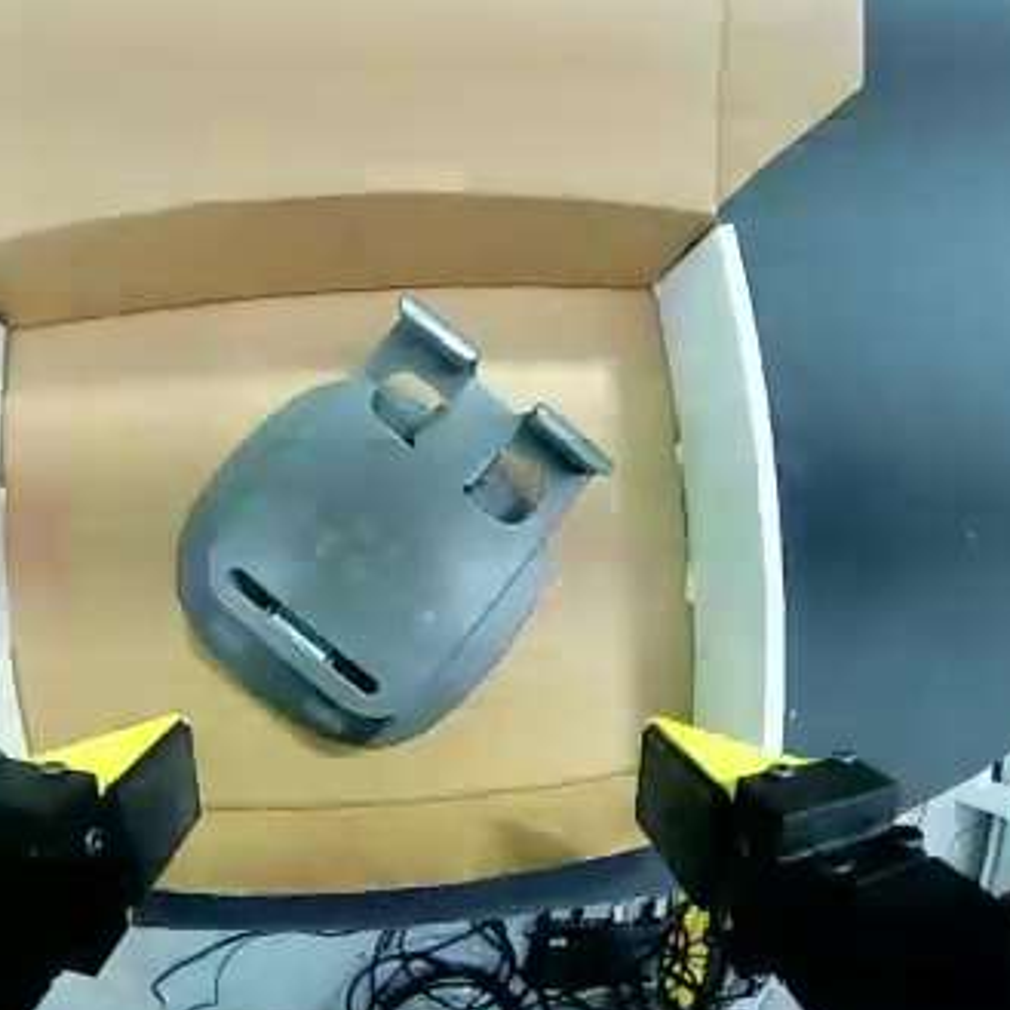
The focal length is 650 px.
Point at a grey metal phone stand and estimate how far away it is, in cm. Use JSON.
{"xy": [354, 560], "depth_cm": 13.8}
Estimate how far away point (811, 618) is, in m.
0.17
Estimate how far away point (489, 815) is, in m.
0.15
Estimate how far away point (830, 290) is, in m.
0.18
